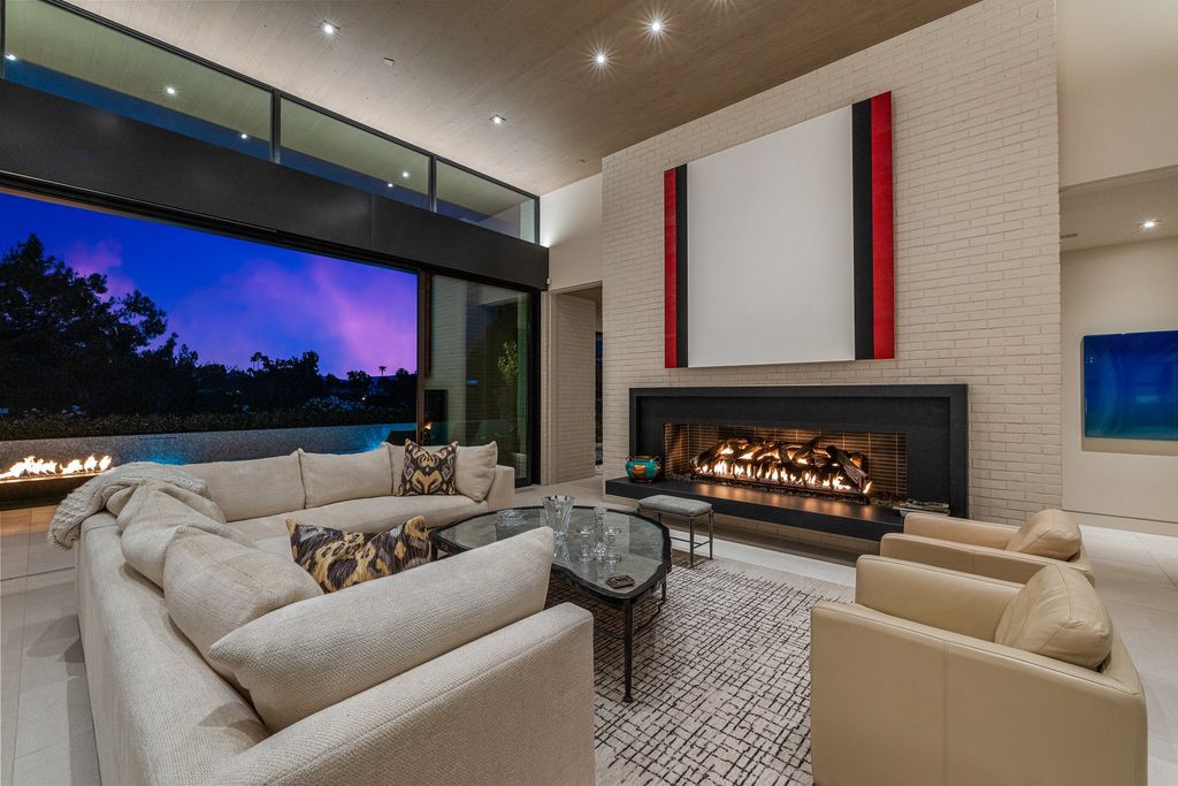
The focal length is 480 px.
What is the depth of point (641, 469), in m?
4.465
